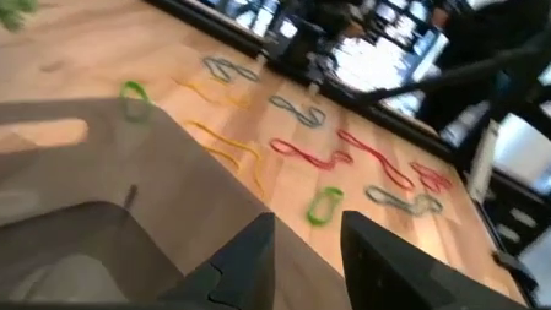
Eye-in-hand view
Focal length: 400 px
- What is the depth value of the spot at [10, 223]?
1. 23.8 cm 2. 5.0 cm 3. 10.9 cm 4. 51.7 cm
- 1
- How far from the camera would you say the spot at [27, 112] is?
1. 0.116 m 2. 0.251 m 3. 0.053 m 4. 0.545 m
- 2
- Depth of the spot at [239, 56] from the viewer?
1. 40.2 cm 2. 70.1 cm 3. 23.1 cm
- 2
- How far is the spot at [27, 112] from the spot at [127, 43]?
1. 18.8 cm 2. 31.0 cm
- 2
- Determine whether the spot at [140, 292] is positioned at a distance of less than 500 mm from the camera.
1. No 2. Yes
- 2
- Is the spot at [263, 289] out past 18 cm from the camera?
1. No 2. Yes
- 1
